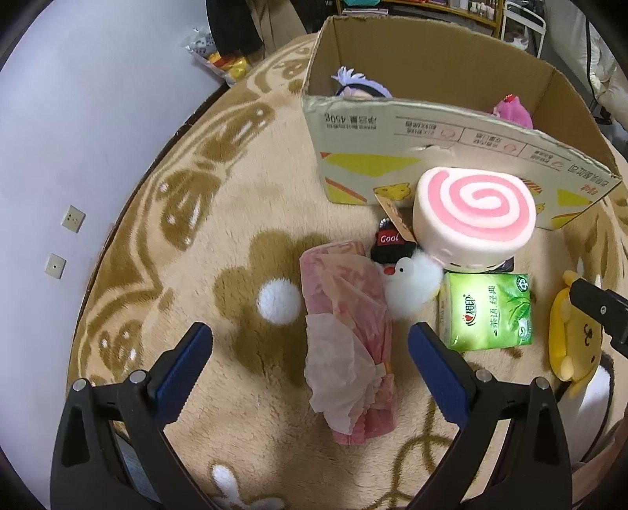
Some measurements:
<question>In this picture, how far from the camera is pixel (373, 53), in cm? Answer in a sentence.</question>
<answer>Seen from the camera, pixel (373, 53) lies at a depth of 16.4cm.</answer>
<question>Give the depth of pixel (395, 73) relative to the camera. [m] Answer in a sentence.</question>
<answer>The camera sees pixel (395, 73) at a depth of 0.181m.</answer>
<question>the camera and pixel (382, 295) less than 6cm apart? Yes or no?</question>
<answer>No.</answer>
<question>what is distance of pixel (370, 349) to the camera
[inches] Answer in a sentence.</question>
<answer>Along the camera's viewing axis, pixel (370, 349) is 5.4in out.</answer>
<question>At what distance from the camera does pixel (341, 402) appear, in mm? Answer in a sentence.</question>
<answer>The distance from the camera to pixel (341, 402) is 122mm.</answer>
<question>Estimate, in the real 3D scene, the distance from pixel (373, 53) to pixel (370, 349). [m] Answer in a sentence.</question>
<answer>From pixel (373, 53) to pixel (370, 349) it is 0.251m.</answer>
